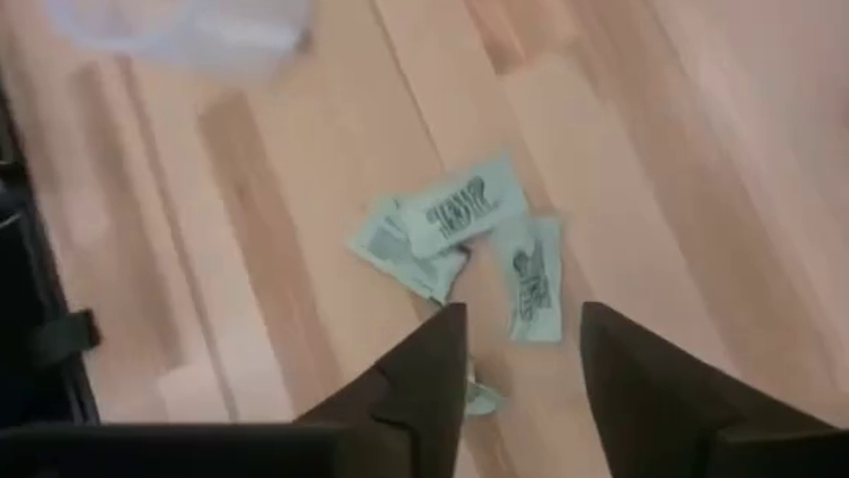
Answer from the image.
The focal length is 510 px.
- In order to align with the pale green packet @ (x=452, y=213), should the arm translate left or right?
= left
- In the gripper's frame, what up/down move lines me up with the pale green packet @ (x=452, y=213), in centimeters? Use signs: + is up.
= -2.7
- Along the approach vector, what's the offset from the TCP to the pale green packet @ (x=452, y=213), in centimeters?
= 15.7
